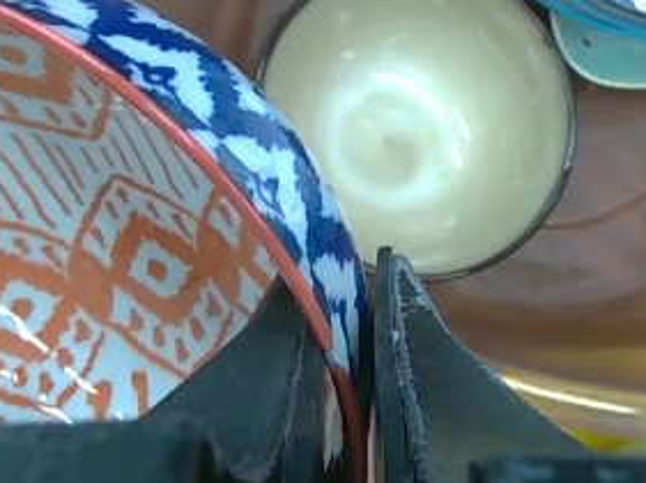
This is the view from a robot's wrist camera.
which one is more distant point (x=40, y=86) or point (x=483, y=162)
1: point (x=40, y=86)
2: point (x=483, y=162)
2: point (x=483, y=162)
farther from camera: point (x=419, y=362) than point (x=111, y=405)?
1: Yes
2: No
2: No
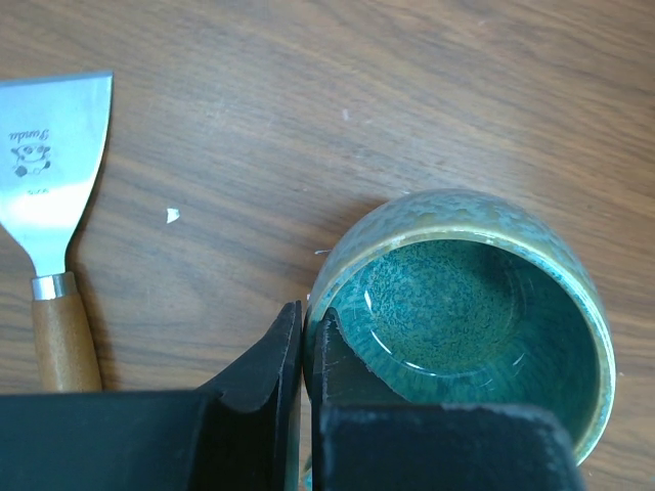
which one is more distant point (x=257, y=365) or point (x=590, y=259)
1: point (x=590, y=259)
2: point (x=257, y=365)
1: point (x=590, y=259)
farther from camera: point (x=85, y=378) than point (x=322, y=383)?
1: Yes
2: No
1: Yes
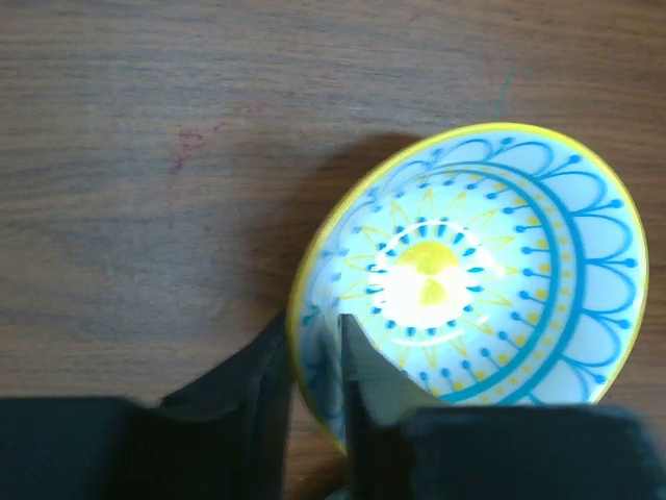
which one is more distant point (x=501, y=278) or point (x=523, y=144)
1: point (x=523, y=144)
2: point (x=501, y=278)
2: point (x=501, y=278)
